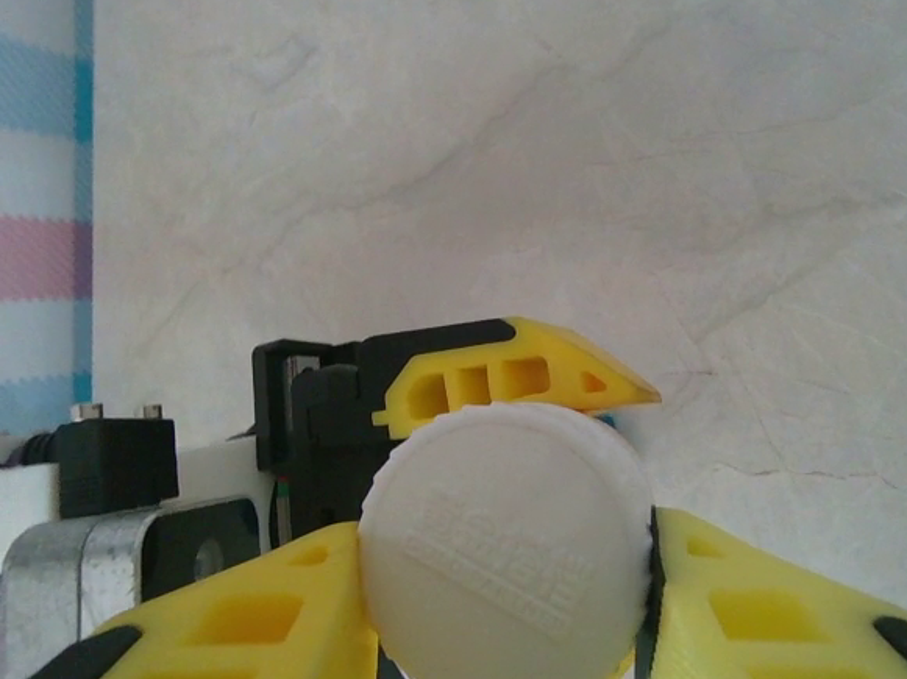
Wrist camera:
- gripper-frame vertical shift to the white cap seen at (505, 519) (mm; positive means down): -14
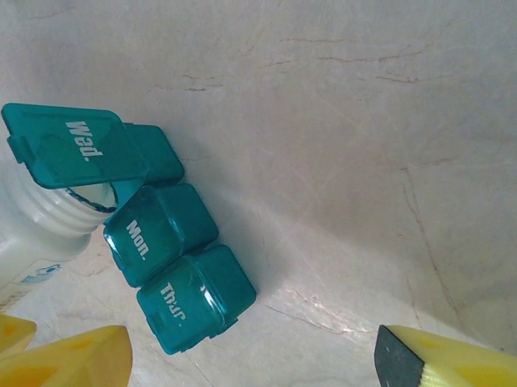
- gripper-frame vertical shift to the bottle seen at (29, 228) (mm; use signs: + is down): -21
